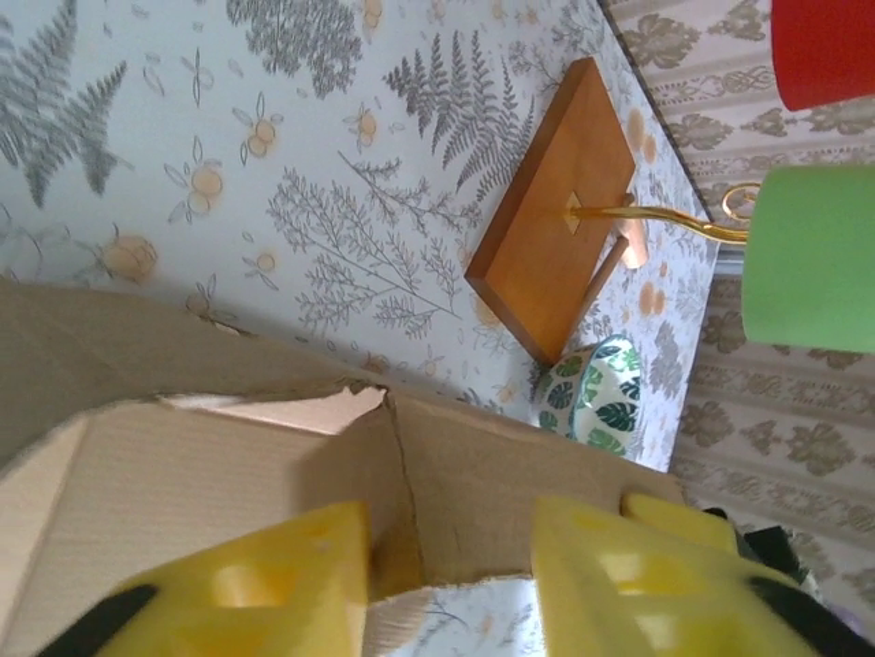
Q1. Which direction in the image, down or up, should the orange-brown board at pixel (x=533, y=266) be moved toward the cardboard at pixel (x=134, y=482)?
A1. Down.

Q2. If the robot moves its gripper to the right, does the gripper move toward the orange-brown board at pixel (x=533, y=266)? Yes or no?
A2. Yes.

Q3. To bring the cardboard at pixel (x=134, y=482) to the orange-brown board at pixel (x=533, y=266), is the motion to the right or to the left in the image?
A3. Right.

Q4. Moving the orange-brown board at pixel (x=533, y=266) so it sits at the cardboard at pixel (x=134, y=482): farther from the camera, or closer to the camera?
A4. Closer.

